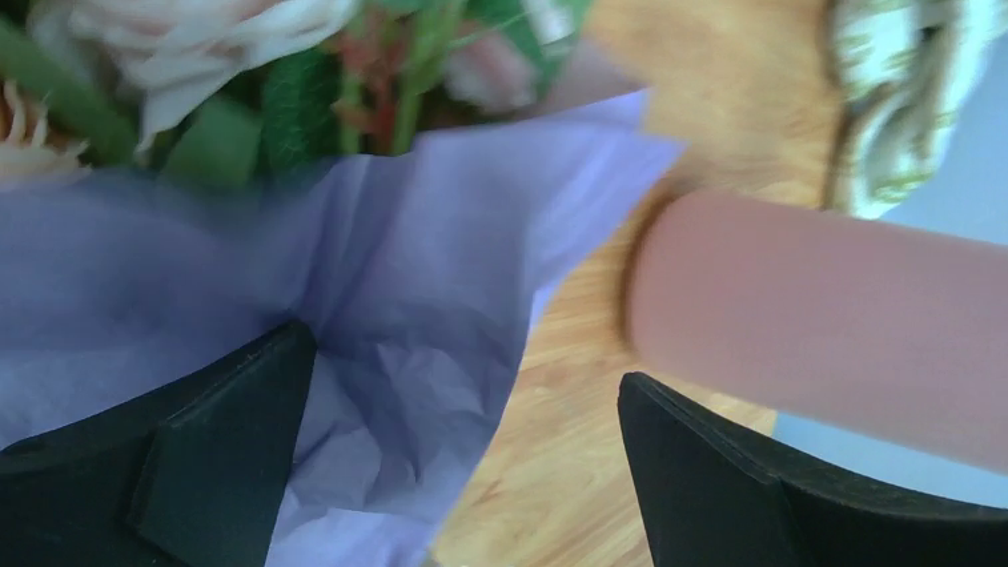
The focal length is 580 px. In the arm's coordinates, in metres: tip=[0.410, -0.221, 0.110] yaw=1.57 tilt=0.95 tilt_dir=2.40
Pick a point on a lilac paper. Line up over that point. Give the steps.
Lilac paper: pixel (72, 292)
Going straight down, the gripper lands at: (434, 364)
Offset right in the image: about -0.071 m
Offset up in the image: about 0.020 m
Image right, in the arm's axes = (cos(yaw), sin(yaw)) = (cos(1.57), sin(1.57)) = (0.001, 1.000)
Image up, in the arm's axes = (-sin(yaw), cos(yaw)) = (-1.000, 0.001)
Move = offset right * image right + offset up * image up = -0.071 * (0.001, 1.000) + 0.020 * (-1.000, 0.001) = (-0.020, -0.071) m
New position = tip + move = (0.410, -0.221) + (-0.020, -0.071) = (0.390, -0.292) m
Length of the move = sqrt((-0.020)^2 + (-0.071)^2) = 0.074 m
Lined up before the move (within 0.02 m)? 0.074 >= 0.02, so no
